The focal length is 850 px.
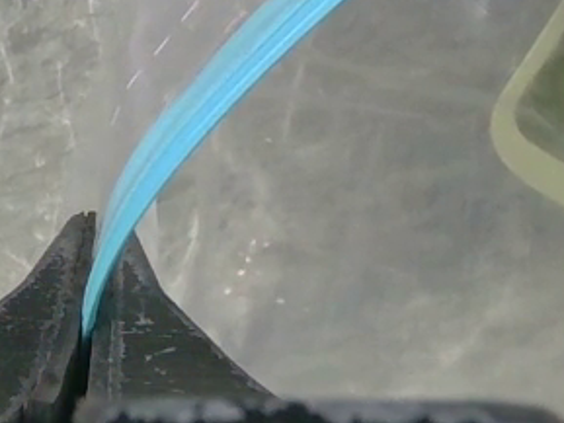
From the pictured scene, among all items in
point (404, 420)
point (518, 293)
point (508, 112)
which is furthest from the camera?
point (518, 293)

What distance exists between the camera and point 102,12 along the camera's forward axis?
371mm

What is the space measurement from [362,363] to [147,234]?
105 millimetres

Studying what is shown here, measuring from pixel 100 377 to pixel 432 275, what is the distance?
285 millimetres

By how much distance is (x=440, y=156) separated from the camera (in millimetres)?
354

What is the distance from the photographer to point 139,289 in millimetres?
107

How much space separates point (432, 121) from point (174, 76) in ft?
0.359

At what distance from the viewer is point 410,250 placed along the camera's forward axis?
35.7 centimetres

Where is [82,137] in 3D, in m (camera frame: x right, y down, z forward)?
(-0.091, -0.034, 0.376)

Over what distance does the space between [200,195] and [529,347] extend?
0.144m

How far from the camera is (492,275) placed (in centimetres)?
35.3

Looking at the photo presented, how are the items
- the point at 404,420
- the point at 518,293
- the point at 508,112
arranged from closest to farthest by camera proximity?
the point at 404,420 < the point at 508,112 < the point at 518,293

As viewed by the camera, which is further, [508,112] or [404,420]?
[508,112]

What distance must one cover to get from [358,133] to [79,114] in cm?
12.5

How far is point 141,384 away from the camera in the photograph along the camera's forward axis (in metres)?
0.079

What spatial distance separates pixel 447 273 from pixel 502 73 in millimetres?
83

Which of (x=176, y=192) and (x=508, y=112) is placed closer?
(x=508, y=112)

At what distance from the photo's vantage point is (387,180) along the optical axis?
0.357 m

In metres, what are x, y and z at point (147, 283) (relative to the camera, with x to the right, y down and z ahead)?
(-0.018, 0.009, 0.110)

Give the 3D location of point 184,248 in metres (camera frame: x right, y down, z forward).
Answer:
(-0.044, 0.016, 0.371)

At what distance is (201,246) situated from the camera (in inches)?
14.58

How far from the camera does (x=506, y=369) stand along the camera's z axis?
1.163 feet
